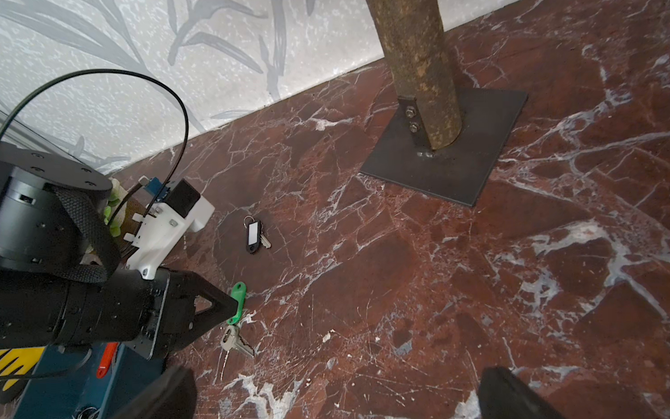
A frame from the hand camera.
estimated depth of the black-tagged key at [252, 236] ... 40.8 centimetres
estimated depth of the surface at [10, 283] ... 19.3 centimetres
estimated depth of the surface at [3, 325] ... 19.0 centimetres
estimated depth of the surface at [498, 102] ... 33.9 centimetres
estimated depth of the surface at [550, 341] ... 22.1 centimetres
